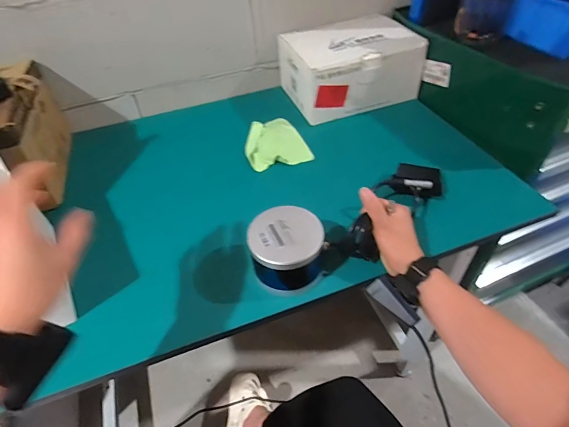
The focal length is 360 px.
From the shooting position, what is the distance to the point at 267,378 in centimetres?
113.6

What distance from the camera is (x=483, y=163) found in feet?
2.13

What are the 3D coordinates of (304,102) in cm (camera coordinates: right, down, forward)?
(4.5, -24.3, 79.3)

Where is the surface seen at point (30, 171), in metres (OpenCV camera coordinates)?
(-0.220, -0.036, 0.313)

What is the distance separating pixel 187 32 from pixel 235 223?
466 mm

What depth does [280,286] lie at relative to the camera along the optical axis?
1.621 ft

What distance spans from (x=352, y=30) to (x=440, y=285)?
61.4cm

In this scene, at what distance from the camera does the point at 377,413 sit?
1.988ft

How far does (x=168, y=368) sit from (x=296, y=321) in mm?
440

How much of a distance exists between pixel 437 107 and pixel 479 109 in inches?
4.42

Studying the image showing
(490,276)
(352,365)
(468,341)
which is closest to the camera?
(468,341)

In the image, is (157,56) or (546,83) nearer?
(546,83)

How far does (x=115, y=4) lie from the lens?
0.71m

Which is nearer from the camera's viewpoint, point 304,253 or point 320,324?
point 304,253

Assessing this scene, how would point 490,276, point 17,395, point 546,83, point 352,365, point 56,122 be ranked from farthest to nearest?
point 490,276, point 352,365, point 56,122, point 546,83, point 17,395

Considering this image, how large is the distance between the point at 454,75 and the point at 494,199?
0.885ft

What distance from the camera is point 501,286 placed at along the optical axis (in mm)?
1275

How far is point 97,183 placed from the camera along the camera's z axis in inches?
26.86

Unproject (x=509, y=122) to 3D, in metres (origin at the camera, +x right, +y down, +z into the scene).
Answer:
(0.415, -0.167, 0.664)

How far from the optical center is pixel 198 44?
0.80 m

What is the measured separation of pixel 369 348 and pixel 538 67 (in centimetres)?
90.6

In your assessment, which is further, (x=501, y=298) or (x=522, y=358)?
(x=501, y=298)

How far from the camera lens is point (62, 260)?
0.31 meters
